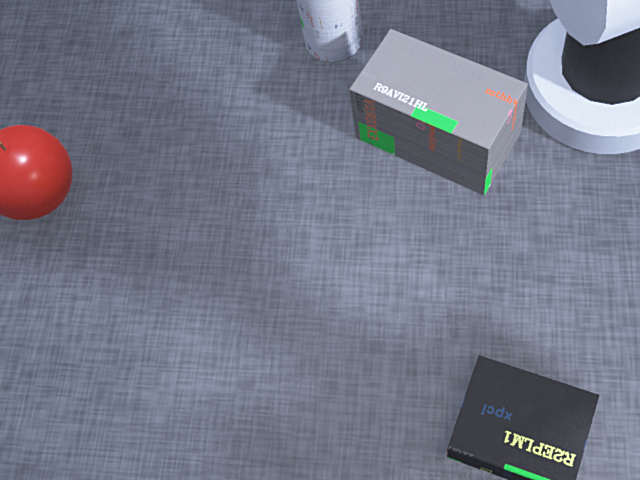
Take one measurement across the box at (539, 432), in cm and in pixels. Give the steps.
True size ~ 8.7 cm
Edges: (461, 406), (584, 447)
Apparent size = sqrt((584 - 461)**2 + (447 - 406)**2) = 130 px
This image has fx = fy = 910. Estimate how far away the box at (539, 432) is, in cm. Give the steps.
Depth = focal length * true size / apparent size = 910 * 8.7 / 130 = 60.9 cm
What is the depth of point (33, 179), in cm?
73.0
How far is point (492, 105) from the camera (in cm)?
69.8
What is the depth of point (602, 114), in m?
0.728
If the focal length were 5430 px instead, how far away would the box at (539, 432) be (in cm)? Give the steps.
Depth = focal length * true size / apparent size = 5430 * 8.7 / 130 = 363.4 cm
